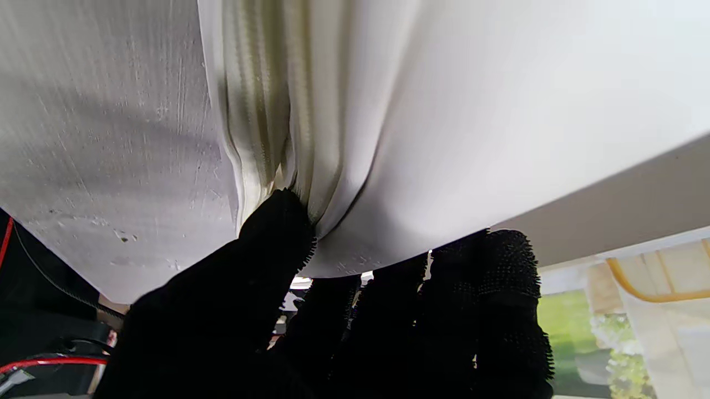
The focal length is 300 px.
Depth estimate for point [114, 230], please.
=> Point [114, 230] sits about 31.0 centimetres away.
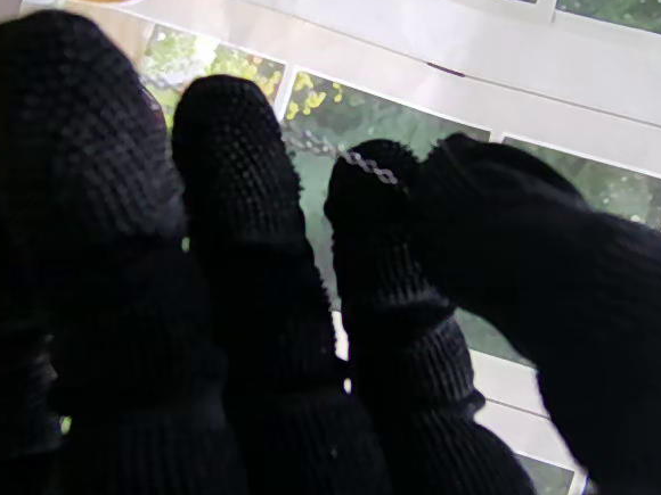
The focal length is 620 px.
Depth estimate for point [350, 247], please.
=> Point [350, 247] sits about 11.1 centimetres away.
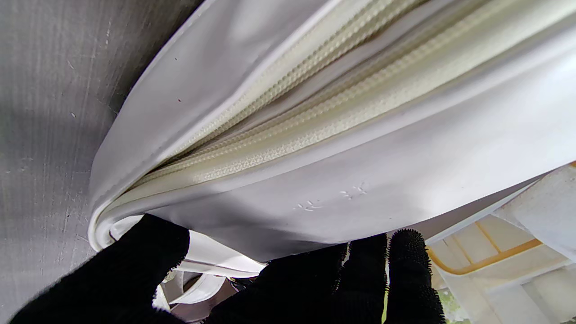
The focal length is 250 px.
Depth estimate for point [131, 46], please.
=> Point [131, 46] sits about 10.2 centimetres away.
